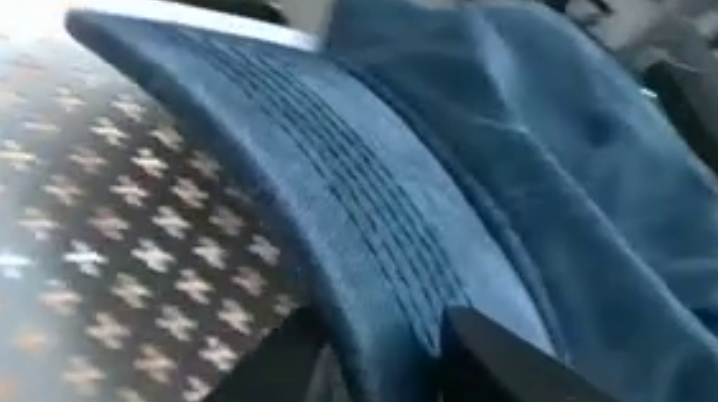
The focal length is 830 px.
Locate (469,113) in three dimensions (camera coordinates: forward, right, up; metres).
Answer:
(0.151, 0.020, 0.016)

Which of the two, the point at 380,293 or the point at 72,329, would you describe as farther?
the point at 72,329

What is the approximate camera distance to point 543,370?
8.5 cm

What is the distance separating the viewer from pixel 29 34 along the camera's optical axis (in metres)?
0.178

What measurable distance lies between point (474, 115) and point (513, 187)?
1.5cm

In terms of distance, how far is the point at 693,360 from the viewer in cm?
14.7

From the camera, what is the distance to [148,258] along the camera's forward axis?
161mm

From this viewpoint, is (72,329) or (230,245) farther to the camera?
(230,245)

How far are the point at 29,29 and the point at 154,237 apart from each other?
57mm

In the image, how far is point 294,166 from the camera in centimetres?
10.8

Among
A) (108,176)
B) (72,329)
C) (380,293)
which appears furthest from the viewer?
(108,176)

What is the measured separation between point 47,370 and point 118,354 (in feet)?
0.045

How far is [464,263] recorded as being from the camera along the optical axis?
12.4cm

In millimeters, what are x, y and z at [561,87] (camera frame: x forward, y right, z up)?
(180, 43, 24)

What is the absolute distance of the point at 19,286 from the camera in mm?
139

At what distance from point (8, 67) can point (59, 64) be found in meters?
0.012

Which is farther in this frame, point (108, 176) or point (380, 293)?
point (108, 176)

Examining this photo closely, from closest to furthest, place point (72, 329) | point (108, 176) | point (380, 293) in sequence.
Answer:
point (380, 293), point (72, 329), point (108, 176)

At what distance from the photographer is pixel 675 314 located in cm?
14.8

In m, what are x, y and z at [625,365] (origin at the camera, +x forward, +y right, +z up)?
(0.145, 0.045, -0.028)

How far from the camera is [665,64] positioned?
265.6cm
